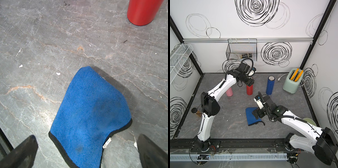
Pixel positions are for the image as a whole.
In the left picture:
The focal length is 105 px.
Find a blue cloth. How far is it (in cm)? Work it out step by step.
Position in the image: (90, 113)
Opposite edges: (59, 106), (111, 136)
Apparent size = sqrt((111 - 59)**2 + (136 - 106)**2) = 60 px
True size ~ 11.5 cm
Distance from the camera = focal length * true size / apparent size = 105 * 11.5 / 60 = 20.1 cm
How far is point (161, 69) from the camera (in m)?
0.222
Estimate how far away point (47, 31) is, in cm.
30.5
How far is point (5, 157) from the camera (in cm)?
6.5
